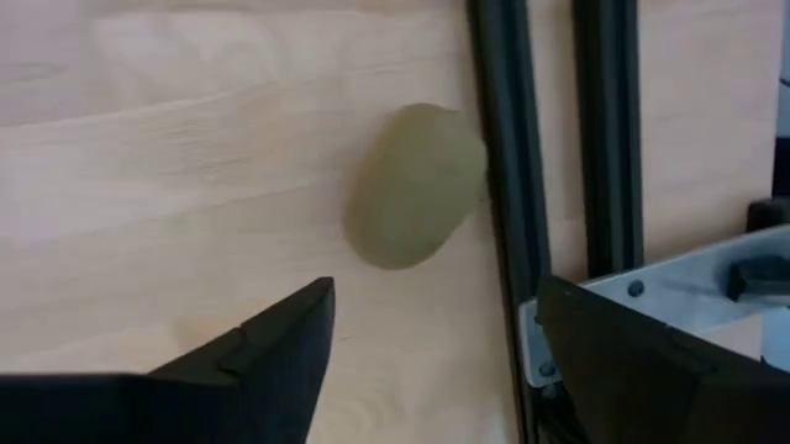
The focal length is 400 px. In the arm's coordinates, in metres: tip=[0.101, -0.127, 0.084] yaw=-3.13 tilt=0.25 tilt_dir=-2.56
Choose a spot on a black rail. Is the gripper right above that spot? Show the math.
Black rail: at (500, 186)
Spot straight below the gripper: (377, 217)
Error right in the picture ≈ 0.062 m
Error up in the picture ≈ 0.016 m
Picture right, in the arm's axes = (cos(yaw), sin(yaw)) = (cos(-3.13), sin(-3.13)) = (-1.000, -0.012)
Picture up, in the arm's axes = (-sin(yaw), cos(yaw)) = (0.012, -1.000)
Move = error right × picture right + error up × picture up = 0.062 × (-1.000, -0.012) + 0.016 × (0.012, -1.000) = (-0.062, -0.017) m
Target = tip + move = (0.101, -0.127) + (-0.062, -0.017) = (0.039, -0.144) m
Length of the move = √((-0.062)² + (-0.017)²) = 0.064 m
Lined up (within 0.02 m)? 0.064 ≥ 0.02, so no
